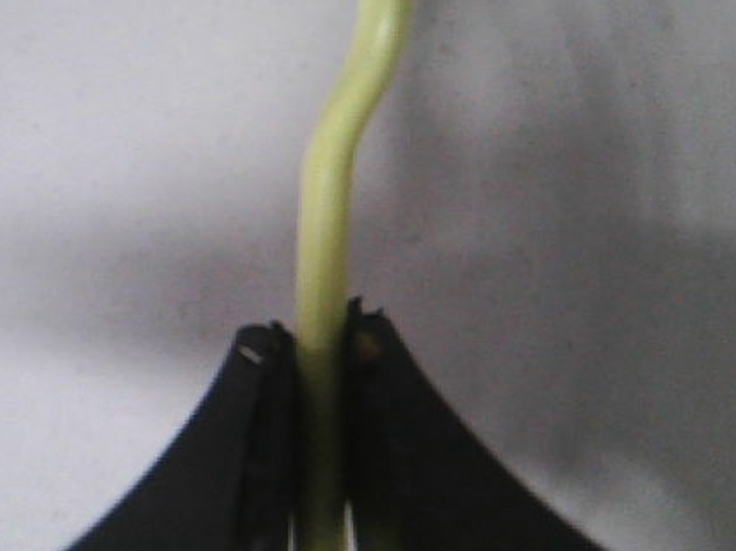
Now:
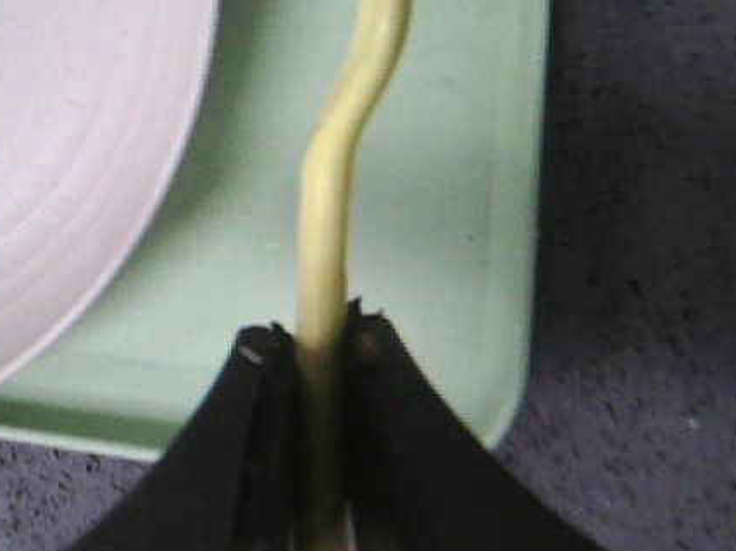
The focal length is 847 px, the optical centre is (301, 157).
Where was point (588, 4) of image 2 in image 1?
out of view
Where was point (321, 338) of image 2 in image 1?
moved
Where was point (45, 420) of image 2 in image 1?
out of view
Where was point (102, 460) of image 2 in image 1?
out of view
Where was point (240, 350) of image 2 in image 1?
on the gripper
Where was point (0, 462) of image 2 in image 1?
out of view
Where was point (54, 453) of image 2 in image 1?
out of view
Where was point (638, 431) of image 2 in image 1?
out of view
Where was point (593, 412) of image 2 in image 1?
out of view
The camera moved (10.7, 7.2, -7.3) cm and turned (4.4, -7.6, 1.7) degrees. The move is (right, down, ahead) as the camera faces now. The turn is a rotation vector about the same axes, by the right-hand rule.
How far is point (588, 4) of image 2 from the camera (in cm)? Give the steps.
In image 1: out of view, so can't triangulate
Depth by eye ≈ 19.1 cm
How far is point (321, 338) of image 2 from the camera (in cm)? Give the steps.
In image 1: it moved, so can't triangulate
Depth by eye ≈ 10.7 cm
